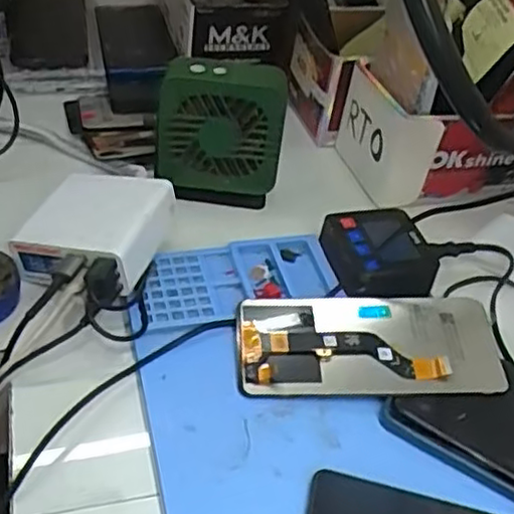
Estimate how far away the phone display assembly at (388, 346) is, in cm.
43.8
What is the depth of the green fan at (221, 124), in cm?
52.8
